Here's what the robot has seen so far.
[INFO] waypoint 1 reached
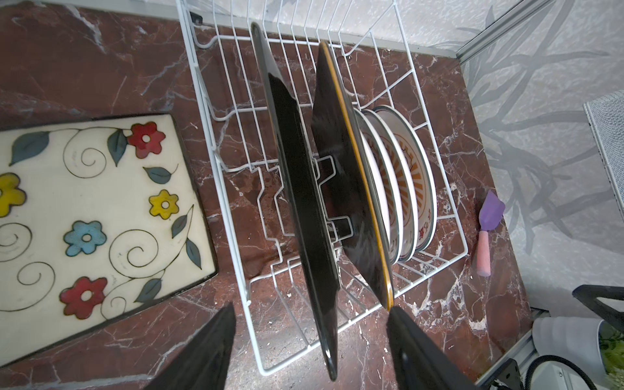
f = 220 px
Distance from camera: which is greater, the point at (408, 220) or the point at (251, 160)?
point at (251, 160)
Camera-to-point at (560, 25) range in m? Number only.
0.506
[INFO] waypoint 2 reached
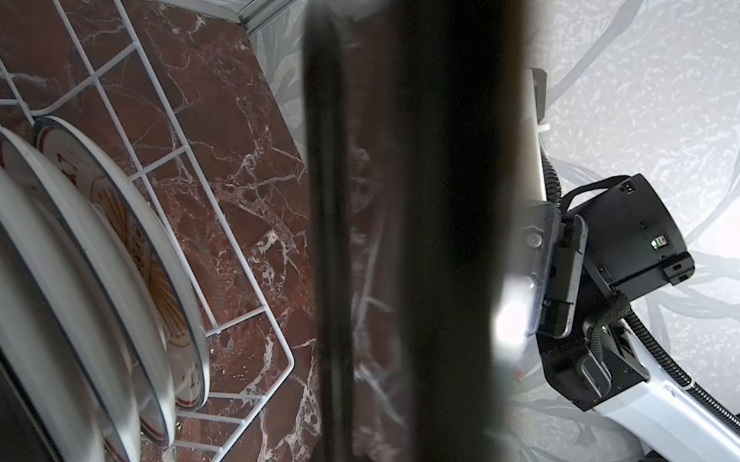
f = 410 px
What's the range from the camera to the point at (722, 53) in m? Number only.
0.574
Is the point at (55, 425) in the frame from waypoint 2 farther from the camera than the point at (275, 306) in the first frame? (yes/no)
no
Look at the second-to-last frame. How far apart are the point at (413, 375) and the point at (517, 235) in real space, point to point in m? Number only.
0.799
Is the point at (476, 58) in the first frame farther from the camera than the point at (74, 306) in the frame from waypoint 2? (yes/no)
yes
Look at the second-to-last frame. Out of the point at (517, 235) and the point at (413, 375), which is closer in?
point at (413, 375)
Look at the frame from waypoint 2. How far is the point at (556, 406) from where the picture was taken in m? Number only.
0.782
